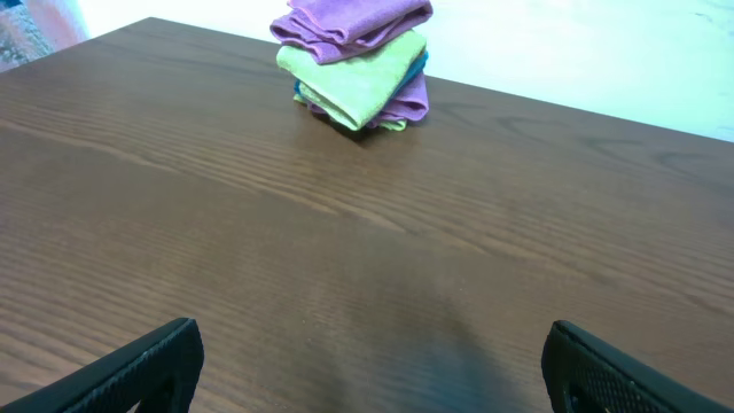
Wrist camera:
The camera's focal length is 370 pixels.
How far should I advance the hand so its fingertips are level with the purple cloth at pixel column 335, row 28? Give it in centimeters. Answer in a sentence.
To be level with the purple cloth at pixel column 335, row 28, the gripper must still advance 32.7 cm.
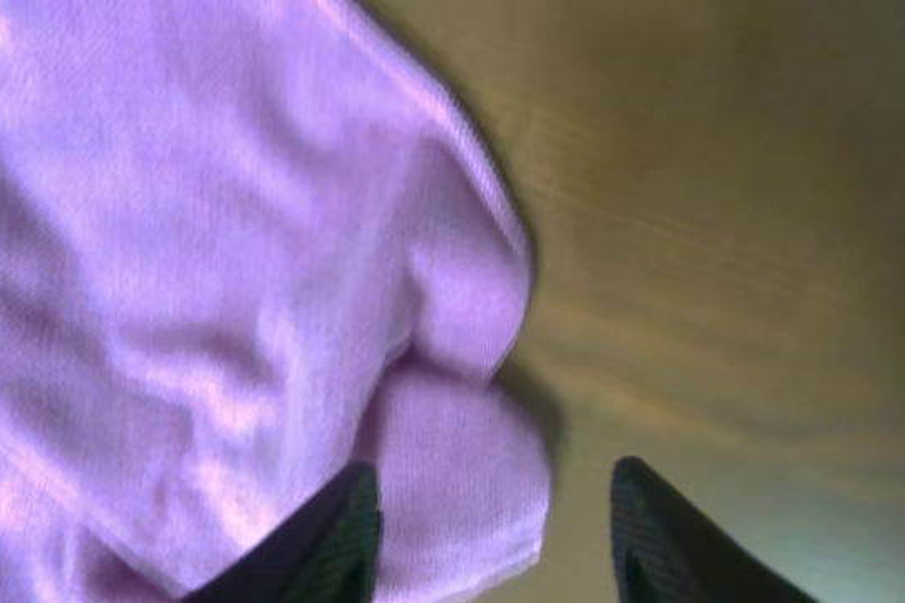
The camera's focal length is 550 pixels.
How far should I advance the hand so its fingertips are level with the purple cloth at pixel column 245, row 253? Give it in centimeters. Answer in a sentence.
To be level with the purple cloth at pixel column 245, row 253, the gripper must still advance 11.3 cm.
